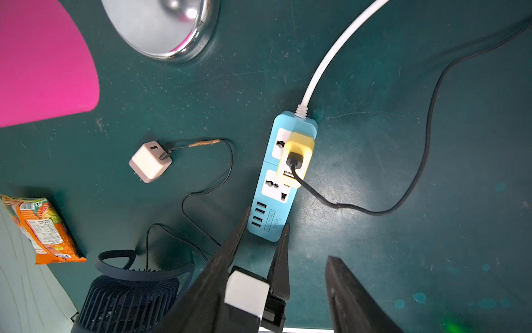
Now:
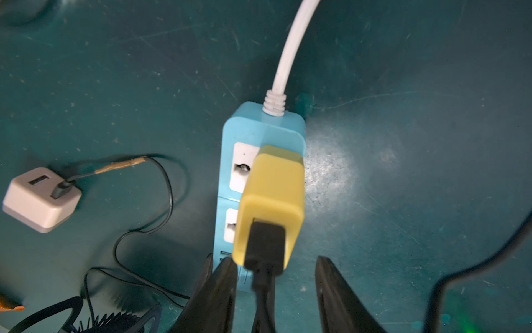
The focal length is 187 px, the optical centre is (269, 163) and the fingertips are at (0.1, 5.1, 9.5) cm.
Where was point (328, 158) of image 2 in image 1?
[330, 148]
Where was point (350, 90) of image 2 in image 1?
[343, 108]
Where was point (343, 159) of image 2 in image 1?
[339, 150]
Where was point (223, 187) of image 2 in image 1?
[268, 155]
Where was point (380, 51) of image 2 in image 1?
[359, 89]
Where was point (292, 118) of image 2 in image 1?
[310, 120]
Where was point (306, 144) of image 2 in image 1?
[317, 138]
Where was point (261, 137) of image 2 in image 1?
[293, 126]
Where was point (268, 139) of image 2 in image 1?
[296, 127]
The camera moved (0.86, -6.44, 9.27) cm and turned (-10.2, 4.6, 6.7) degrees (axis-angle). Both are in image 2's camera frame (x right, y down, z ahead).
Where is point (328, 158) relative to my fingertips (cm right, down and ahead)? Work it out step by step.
Same point in image 1: (330, 148)
Lens distortion: small
Without the rotation = (330, 148) rotated by (10.2, -4.6, -6.7) degrees = (311, 108)
Parallax in y = 108 - 158 = -50 px
Pixels from centre = 108 - 163 = -55 px
Depth = (focal length · move down - pixels from centre · move ahead) / parallax = (187 · (-6.44) - (-55) · 9.27) / (-50) = (-1204.28 - (-509.85)) / (-50) = -694.43 / (-50) = 13.9 cm
Right of the camera = (x - centre x) · depth / focal length = (328 - 269) · 13.9 / 187 = 4.4 cm
Down from the camera = (y - centre y) · depth / focal length = (158 - 163) · 13.9 / 187 = -0.4 cm
Offset = (right, down, depth) - fingertips = (4.4, -0.4, 13.9) - (0.1, 5.1, 9.5) = (4.3, -5.5, 4.4) cm
Between the fingers? no
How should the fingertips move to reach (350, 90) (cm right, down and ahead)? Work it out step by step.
Same point in image 1: (343, 108)
Lens distortion: small
Without the rotation = (343, 108) rotated by (10.2, -4.6, -6.7) degrees = (322, 64)
Parallax in x = 322 - 350 = -28 px
Pixels from centre = 322 - 269 = 53 px
Depth = (focal length · move right - pixels from centre · move ahead) / parallax = (187 · 0.86 - 53 · 9.27) / (-28) = (160.82 - 491.31) / (-28) = -330.49 / (-28) = 11.8 cm
Right of the camera ≈ 5.1 cm
Down from the camera ≈ -4.3 cm
Offset = (right, down, depth) - fingertips = (5.1, -4.3, 11.8) - (0.1, 5.1, 9.5) = (5.0, -9.4, 2.3) cm
Between the fingers? no
